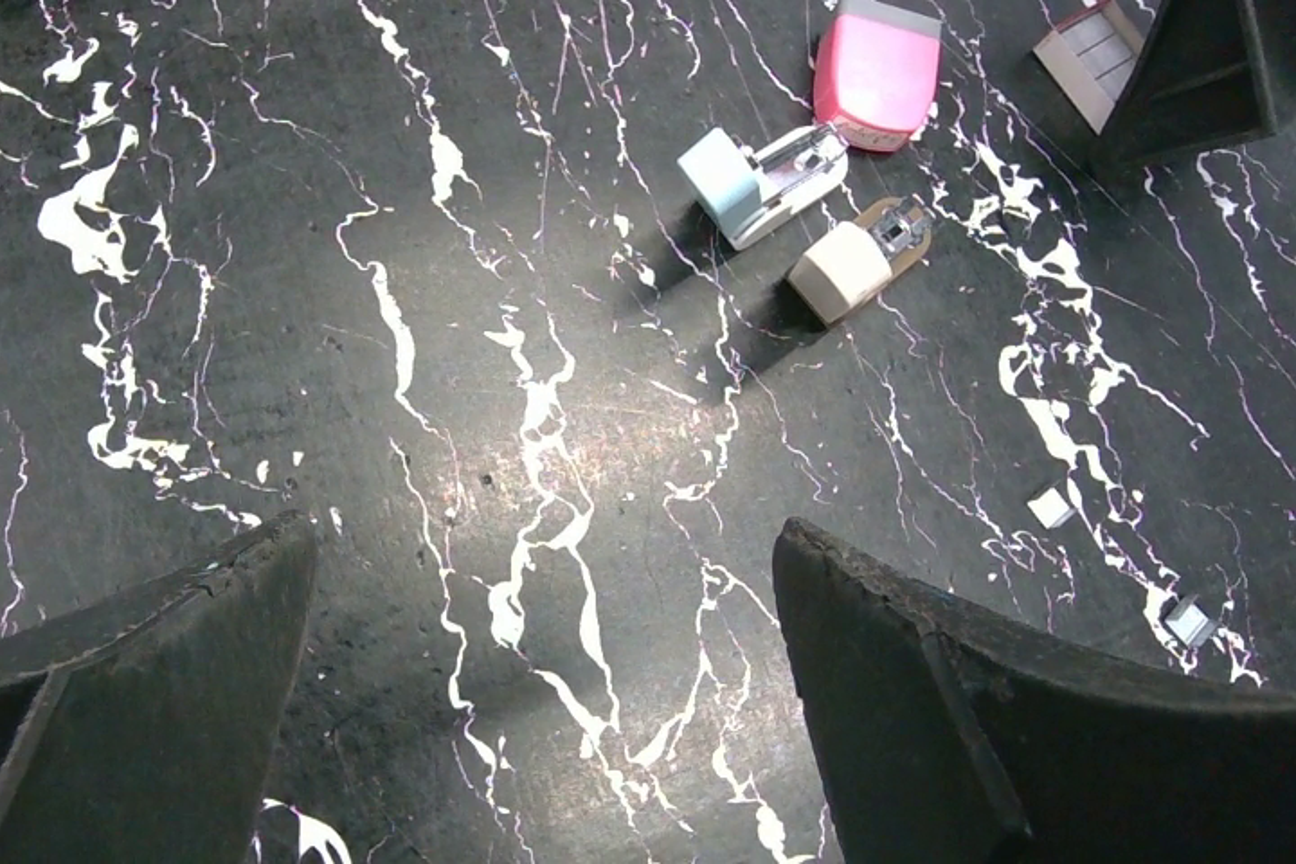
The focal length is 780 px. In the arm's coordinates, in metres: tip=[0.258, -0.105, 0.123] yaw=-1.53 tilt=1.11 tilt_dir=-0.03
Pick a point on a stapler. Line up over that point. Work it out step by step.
Stapler: at (846, 283)
Spot straight below the gripper: (497, 570)
Offset right in the image ≈ 0.092 m
Offset up in the image ≈ 0.075 m
Image right, in the arm's axes = (cos(yaw), sin(yaw)) = (cos(-1.53), sin(-1.53)) = (0.041, -0.999)
Image up, in the arm's axes = (-sin(yaw), cos(yaw)) = (0.999, 0.041)
Move = offset right × image right + offset up × image up = 0.092 × (0.041, -0.999) + 0.075 × (0.999, 0.041) = (0.079, -0.089) m
Goal = tip + move = (0.258, -0.105) + (0.079, -0.089) = (0.337, -0.194) m
Length of the move = √(0.079² + (-0.089)²) = 0.119 m
Lined up already (within 0.02 m)? 0.119 ≥ 0.02, so no
